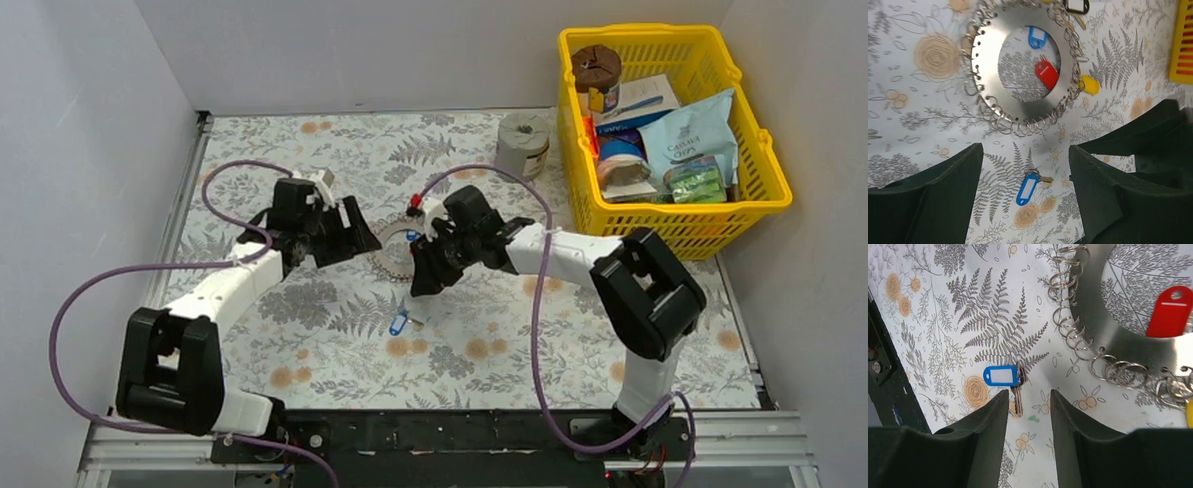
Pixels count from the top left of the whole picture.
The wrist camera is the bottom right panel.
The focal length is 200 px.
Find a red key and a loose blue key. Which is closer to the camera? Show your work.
Red key: at (1170, 312), depth ≈ 13.6 cm
Loose blue key: at (1002, 376), depth ≈ 21.3 cm
Compare the depths: 13.6 < 21.3
Closer: red key
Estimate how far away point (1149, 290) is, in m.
0.145
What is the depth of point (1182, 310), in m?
0.132
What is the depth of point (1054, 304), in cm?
18.1
